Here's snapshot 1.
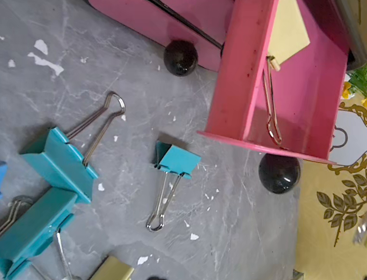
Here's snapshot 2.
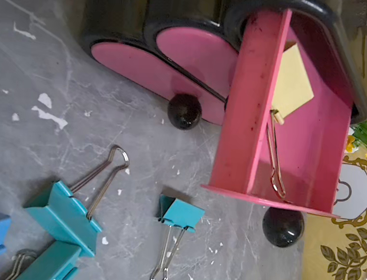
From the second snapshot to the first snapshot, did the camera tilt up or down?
Down.
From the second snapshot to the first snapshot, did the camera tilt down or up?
Down.
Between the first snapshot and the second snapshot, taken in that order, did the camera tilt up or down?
Up.
